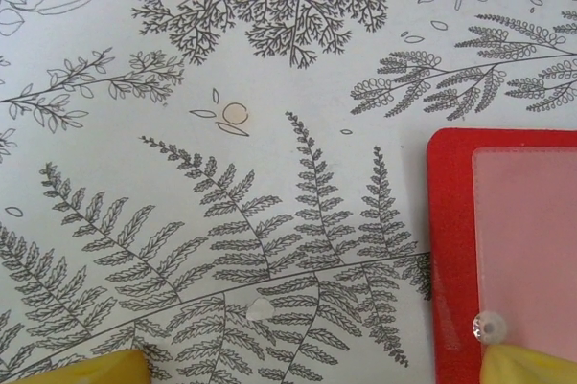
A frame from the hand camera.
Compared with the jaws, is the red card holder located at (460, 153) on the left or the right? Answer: Right
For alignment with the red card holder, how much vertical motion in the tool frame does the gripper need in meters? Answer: Up: 0.045 meters
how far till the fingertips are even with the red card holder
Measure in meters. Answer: 0.035 meters
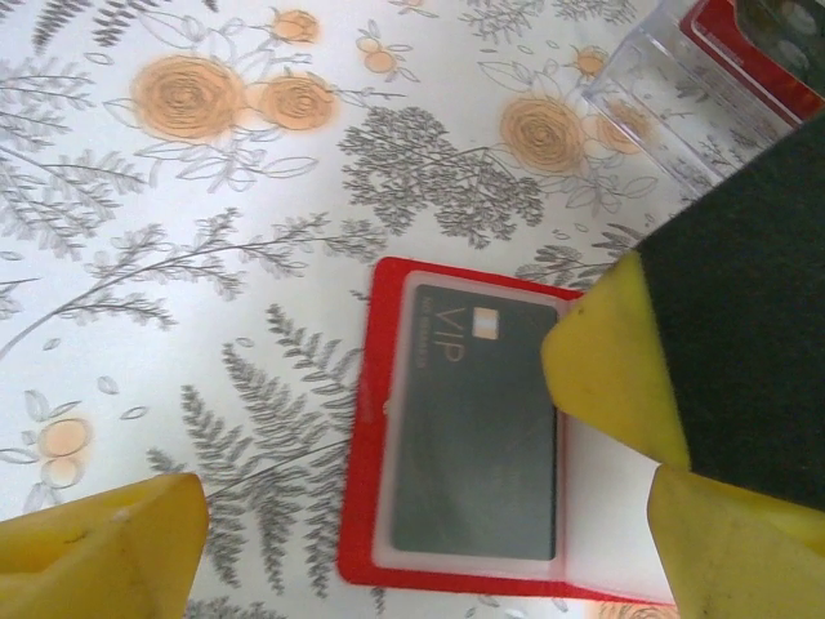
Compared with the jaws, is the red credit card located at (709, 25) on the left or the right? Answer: Right
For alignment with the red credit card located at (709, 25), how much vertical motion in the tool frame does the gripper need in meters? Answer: Up: 0.089 meters
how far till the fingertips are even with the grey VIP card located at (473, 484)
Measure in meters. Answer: 0.050 meters
